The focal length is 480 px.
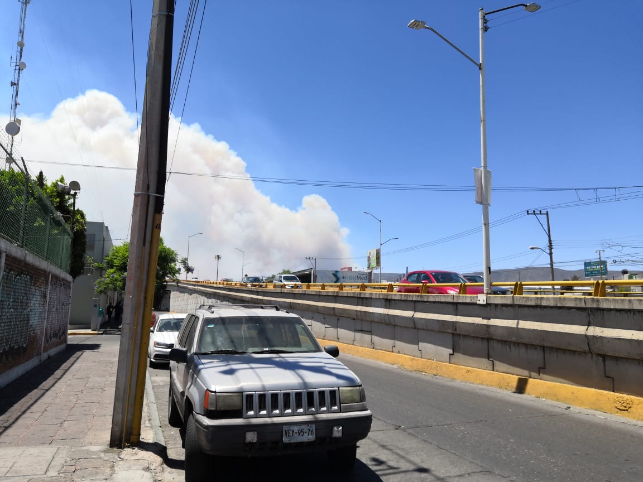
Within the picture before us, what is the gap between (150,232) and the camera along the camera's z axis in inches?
243

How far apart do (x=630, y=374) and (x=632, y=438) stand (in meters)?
1.71

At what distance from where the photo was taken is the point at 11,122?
12422 millimetres

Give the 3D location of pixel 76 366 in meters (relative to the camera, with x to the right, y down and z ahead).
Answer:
(-6.88, 3.54, 13.50)

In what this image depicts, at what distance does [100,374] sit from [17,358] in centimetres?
216

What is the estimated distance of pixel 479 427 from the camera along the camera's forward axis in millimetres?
6930

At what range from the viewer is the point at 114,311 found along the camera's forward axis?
174ft

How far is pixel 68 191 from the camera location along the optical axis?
30.8 m

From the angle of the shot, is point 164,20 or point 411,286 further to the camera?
point 411,286

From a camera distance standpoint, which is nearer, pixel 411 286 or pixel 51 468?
pixel 51 468

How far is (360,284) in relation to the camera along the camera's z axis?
60.7 ft

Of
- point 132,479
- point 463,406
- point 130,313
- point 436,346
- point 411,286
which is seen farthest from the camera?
point 411,286

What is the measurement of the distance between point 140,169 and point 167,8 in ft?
7.17

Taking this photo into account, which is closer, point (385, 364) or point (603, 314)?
point (603, 314)

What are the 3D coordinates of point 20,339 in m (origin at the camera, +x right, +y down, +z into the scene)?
(-6.78, 2.22, 10.83)

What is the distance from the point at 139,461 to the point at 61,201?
30.5 m

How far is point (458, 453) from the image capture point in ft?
18.7

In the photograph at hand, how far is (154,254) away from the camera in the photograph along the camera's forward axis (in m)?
6.16

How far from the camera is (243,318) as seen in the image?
5.99 m

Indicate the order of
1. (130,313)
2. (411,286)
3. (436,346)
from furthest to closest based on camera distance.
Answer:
1. (411,286)
2. (436,346)
3. (130,313)

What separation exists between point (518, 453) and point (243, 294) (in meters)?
35.3

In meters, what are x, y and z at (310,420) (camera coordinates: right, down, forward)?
(-0.10, 1.63, 4.36)

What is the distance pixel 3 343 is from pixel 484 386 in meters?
9.88
